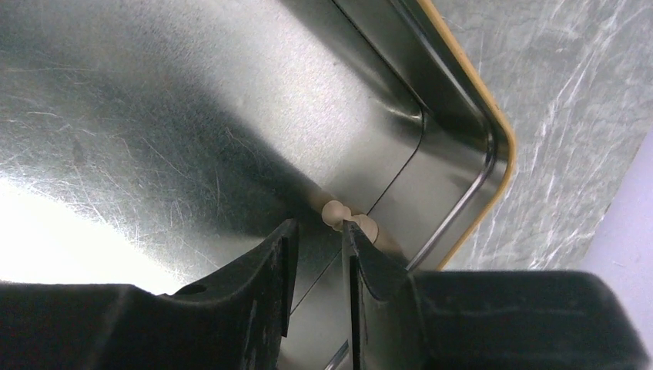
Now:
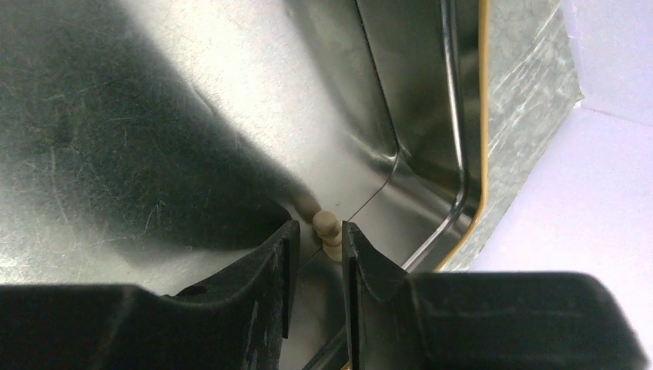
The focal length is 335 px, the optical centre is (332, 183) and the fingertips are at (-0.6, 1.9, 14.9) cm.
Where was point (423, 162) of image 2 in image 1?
[444, 116]
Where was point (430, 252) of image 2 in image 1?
[463, 214]
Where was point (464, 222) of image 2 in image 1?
[500, 172]
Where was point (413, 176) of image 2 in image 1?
[442, 131]
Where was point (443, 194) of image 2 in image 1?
[475, 144]
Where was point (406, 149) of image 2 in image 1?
[426, 105]
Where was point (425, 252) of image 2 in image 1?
[459, 213]
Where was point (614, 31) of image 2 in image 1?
out of view
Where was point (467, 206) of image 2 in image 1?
[502, 151]
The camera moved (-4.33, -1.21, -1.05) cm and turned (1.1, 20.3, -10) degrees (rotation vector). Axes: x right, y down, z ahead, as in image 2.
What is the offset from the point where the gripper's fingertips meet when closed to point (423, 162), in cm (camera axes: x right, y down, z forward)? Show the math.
Same point in image 1: (444, 116)
Lens distortion: small
Corrected for the turn = (444, 116) rotated by (-1.1, -20.3, 10) degrees = (330, 135)
Shift in x = 330 - 423 = -93 px
Pixels from centre = 330 - 332 = -2 px
Depth = (focal length * move right - pixels from centre * move ahead) / shift = (335 * (-4.33) - (-2) * (-1.05)) / (-93) = (-1450.55 - 2.1) / (-93) = -1452.65 / (-93) = 15.6 cm
Right of the camera = (x - centre x) * depth / focal length = (423 - 332) * 15.6 / 335 = 4.2 cm
Down from the camera = (y - centre y) * depth / focal length = (162 - 183) * 15.6 / 335 = -1.0 cm
From the fingertips = (right, down, depth) - fingertips = (4.2, -1.0, 15.6) - (-0.6, 1.9, 14.9) = (4.8, -2.9, 0.7) cm
Is that point where the fingertips would close? no
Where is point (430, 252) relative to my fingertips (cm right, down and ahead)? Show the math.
Same point in image 1: (463, 214)
Lens distortion: small
Corrected for the turn = (463, 214) rotated by (-1.1, -20.3, 10) degrees = (332, 229)
Shift in x = 332 - 430 = -98 px
Pixels from centre = 332 - 332 = 0 px
Depth = (focal length * move right - pixels from centre * move ahead) / shift = (335 * (-4.33) - 0 * (-1.05)) / (-98) = (-1450.55 - 0) / (-98) = -1450.55 / (-98) = 14.8 cm
Right of the camera = (x - centre x) * depth / focal length = (430 - 332) * 14.8 / 335 = 4.3 cm
Down from the camera = (y - centre y) * depth / focal length = (252 - 183) * 14.8 / 335 = 3.0 cm
From the fingertips = (right, down, depth) - fingertips = (4.3, 3.0, 14.8) - (-0.6, 1.9, 14.9) = (4.9, 1.1, -0.1) cm
Is that point where the fingertips would close? maybe
